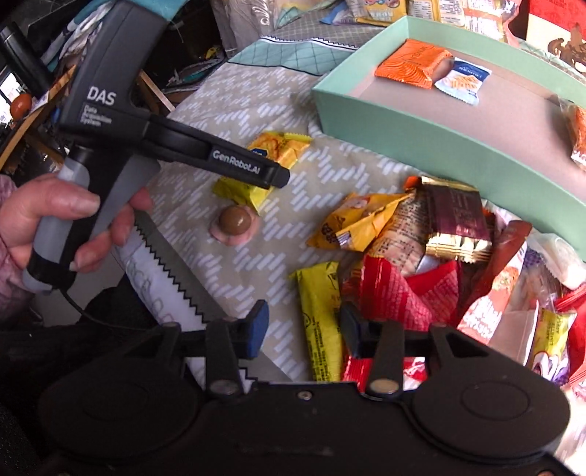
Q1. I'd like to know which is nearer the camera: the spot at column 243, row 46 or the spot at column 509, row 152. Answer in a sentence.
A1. The spot at column 509, row 152 is nearer.

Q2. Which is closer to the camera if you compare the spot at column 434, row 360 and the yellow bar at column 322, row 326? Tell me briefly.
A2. Closer: the spot at column 434, row 360

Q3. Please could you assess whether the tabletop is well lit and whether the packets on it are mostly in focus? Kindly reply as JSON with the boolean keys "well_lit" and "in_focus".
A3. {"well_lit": true, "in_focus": true}

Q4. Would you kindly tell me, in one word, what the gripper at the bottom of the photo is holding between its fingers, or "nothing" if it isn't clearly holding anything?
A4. Nothing

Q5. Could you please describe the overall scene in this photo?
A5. A table with a patterned cloth is covered with many colourful wrapped packets, and a pale green open box stands at the back with a few more packets inside. On the left, a person's hand holds a dark handheld device, and the black gripper is visible along the bottom edge.

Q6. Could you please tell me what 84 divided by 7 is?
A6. It is 12.

